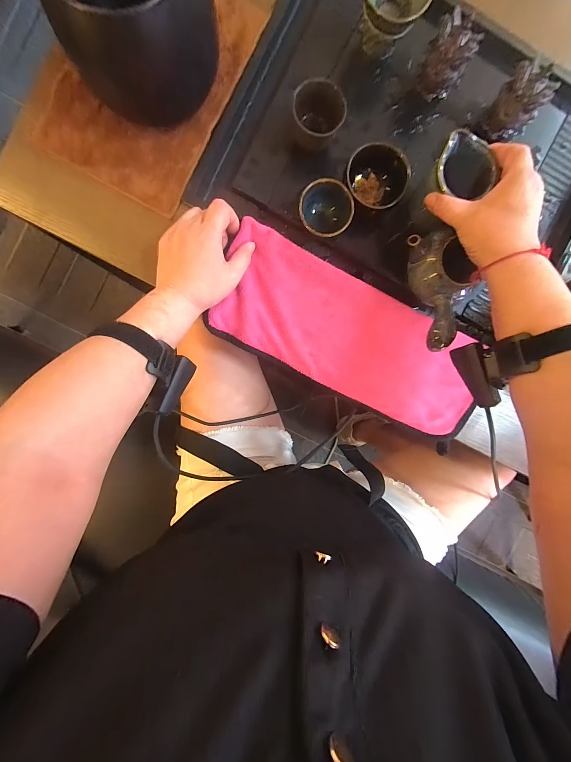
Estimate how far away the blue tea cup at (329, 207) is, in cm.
33.9
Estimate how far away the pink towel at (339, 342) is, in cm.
36.0
